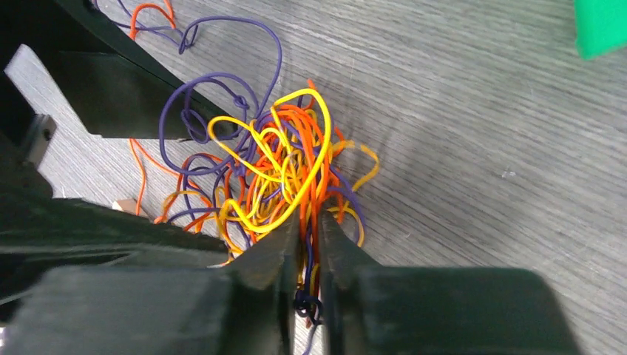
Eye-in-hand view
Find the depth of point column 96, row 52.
5.1 in.

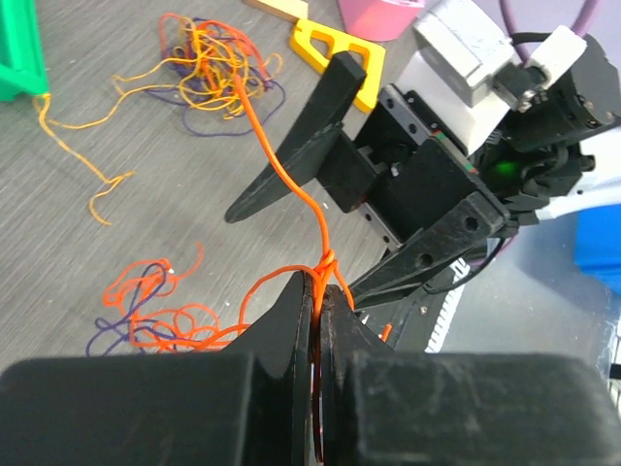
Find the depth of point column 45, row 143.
14.2 in.

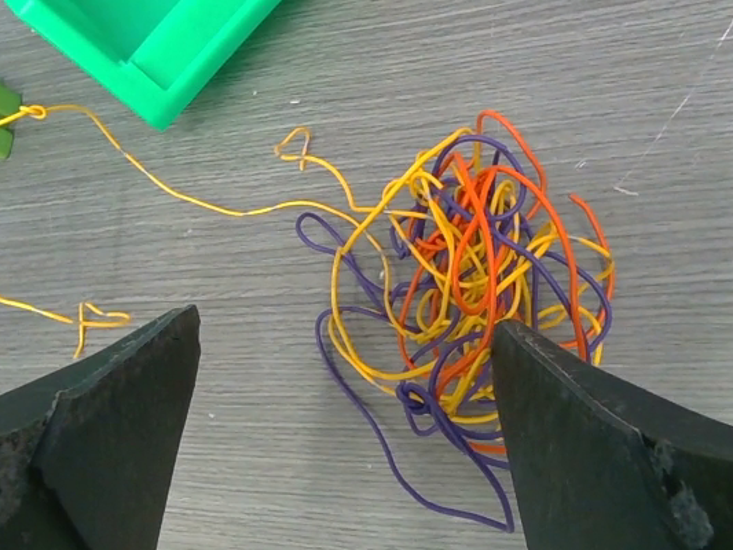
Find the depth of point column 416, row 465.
8.7 in.

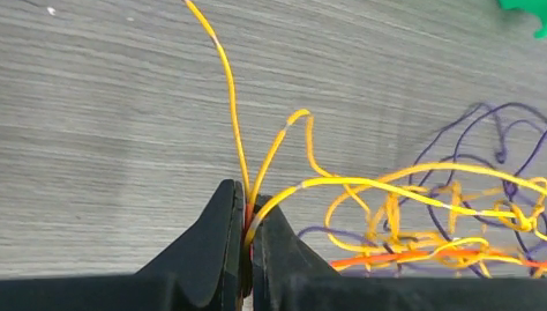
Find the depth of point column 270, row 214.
4.7 in.

